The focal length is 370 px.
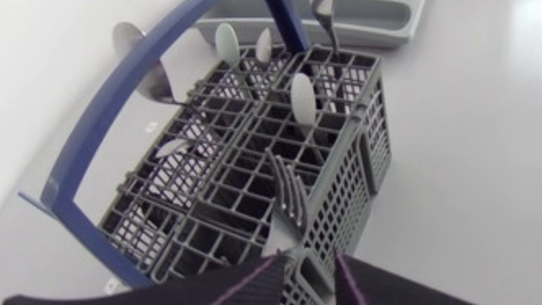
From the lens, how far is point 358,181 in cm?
26.8

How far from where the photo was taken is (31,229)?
18.80 inches

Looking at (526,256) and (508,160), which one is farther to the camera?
(508,160)

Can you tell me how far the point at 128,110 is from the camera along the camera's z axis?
1.865 feet

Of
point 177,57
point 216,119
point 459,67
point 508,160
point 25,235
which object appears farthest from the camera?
point 177,57

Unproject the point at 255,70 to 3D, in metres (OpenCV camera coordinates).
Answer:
(-0.013, -0.066, 0.296)

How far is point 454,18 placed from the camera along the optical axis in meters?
0.457

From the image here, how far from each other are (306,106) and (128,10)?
2.160 ft

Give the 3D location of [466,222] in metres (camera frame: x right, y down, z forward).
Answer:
(0.164, 0.060, 0.278)

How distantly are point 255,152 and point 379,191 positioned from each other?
144 mm

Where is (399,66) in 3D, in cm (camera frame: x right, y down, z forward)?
(15.5, -10.8, 42.6)

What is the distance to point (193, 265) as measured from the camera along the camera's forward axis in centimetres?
20.8

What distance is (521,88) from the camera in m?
0.343

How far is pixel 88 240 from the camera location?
157 millimetres

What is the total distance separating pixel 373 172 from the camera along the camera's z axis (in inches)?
11.45

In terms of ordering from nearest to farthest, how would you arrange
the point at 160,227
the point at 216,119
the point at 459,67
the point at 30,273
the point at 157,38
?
the point at 157,38, the point at 160,227, the point at 216,119, the point at 459,67, the point at 30,273

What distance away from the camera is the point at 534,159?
0.943 ft

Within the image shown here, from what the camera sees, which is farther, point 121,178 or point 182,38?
point 182,38

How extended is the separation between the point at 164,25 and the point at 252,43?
391 mm

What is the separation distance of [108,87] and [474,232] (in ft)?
0.938

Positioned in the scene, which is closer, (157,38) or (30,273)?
(157,38)

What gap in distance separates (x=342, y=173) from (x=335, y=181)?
0.039 feet

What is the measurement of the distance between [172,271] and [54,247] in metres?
0.343
